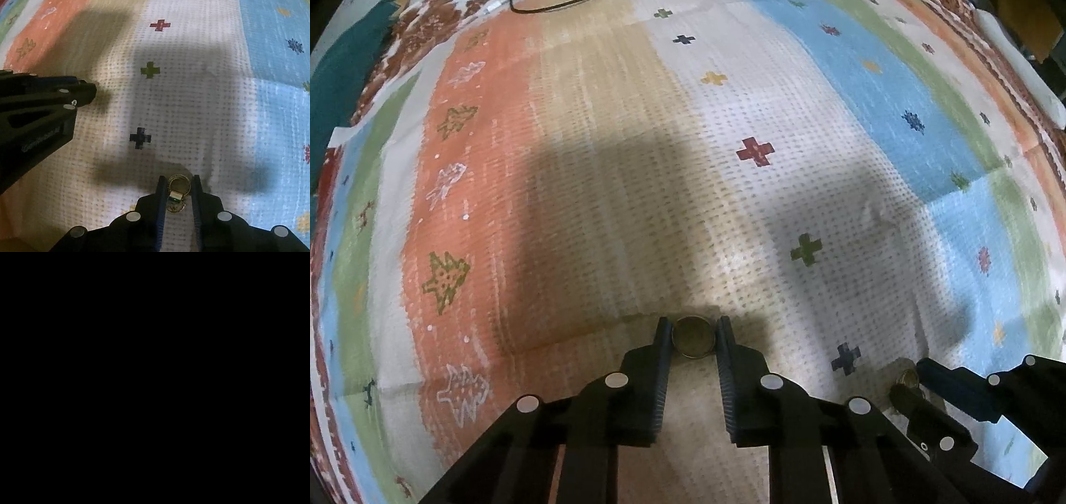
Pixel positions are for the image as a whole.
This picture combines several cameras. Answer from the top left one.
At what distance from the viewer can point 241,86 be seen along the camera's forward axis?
0.130m

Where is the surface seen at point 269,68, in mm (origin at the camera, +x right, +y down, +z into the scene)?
(97, -53, 132)

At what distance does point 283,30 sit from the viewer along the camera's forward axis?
14.5 centimetres

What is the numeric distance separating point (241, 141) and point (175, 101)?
0.186ft

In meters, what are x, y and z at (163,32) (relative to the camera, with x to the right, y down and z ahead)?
(0.005, -0.089, 0.159)

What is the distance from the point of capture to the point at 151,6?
0.572 ft

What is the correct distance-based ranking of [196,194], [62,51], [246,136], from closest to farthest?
[196,194], [246,136], [62,51]

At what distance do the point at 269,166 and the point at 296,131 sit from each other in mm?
39

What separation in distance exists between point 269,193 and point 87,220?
0.138 m

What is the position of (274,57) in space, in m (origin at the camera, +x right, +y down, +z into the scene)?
(0.108, -0.067, 0.135)

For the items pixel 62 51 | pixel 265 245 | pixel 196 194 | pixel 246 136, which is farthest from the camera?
pixel 62 51

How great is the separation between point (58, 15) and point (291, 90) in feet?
0.982

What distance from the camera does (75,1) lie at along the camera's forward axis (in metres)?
0.206

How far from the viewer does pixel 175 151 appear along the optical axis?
0.126 m

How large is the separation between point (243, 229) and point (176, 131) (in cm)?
8.3

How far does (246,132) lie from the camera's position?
0.120 m

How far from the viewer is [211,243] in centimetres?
5.8

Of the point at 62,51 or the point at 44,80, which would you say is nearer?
the point at 44,80

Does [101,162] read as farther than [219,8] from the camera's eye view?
No

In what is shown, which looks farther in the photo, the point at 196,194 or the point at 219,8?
the point at 219,8

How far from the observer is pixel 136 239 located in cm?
6.4

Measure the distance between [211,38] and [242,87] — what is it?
5.7 centimetres

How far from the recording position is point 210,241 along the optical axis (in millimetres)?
59
